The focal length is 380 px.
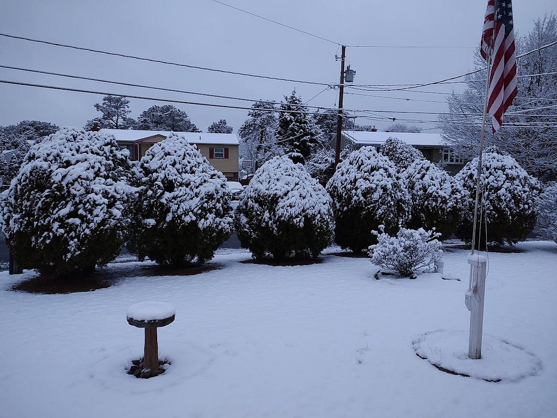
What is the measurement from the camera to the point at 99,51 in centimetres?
946

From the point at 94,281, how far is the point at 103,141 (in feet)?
10.1

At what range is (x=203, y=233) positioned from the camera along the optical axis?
873 centimetres

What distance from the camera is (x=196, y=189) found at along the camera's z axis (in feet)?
28.7

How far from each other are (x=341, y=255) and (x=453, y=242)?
6.20 meters

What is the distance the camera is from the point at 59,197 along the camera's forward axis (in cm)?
737

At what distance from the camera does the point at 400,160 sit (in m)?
16.3

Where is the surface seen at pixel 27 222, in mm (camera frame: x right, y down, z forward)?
(-4825, 267, 7258)

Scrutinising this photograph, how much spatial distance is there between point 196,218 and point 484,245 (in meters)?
9.51

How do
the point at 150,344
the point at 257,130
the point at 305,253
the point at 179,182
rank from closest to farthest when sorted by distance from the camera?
the point at 150,344, the point at 179,182, the point at 305,253, the point at 257,130

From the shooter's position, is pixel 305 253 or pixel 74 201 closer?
pixel 74 201

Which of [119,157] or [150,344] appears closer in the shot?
[150,344]

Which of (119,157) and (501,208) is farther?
(501,208)

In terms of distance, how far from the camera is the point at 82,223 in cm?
736

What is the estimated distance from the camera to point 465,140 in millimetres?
19094

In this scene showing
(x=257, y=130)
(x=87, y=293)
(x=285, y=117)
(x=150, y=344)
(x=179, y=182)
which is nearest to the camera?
(x=150, y=344)

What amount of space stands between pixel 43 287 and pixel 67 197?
2009mm

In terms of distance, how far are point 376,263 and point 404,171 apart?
16.5ft

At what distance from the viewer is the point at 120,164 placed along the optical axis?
8.44 meters

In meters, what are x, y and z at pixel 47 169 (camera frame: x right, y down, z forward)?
(-4.53, -0.77, 7.38)

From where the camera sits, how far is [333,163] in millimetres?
21203

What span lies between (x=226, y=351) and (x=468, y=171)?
11286mm

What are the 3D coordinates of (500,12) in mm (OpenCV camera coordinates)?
(2719, -2400, 4621)
